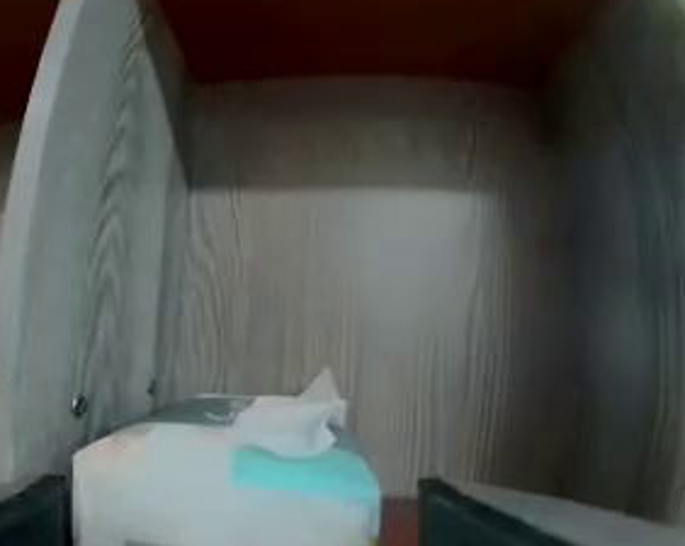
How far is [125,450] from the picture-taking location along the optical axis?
78 millimetres

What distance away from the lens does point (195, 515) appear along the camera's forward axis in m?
0.075

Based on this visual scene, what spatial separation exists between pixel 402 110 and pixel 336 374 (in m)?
0.179

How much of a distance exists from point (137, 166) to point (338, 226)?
125mm

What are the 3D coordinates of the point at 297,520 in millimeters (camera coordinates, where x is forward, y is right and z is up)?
(79, -8, -61)

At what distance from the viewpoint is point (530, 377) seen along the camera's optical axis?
226 mm

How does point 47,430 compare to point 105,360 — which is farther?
point 105,360

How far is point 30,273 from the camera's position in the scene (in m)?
0.081

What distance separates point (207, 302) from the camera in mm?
217

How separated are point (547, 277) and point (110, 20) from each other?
0.899ft

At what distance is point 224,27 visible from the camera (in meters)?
0.195

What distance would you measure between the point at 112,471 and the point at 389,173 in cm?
22.2

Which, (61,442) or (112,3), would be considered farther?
(112,3)

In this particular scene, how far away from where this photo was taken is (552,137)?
0.251 metres

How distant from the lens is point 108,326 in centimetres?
12.4

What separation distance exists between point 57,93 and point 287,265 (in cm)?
15.7

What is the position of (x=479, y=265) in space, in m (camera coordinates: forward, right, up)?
(0.235, 0.085, 0.005)

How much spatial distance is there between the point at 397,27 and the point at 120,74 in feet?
0.533

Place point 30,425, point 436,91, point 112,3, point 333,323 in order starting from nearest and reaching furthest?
point 30,425, point 112,3, point 333,323, point 436,91

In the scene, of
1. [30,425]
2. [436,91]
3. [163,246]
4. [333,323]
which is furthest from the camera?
[436,91]

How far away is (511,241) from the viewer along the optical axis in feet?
0.785

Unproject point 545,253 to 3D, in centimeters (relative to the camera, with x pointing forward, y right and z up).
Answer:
(23.9, 13.1, 1.4)

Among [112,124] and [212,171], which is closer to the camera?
[112,124]
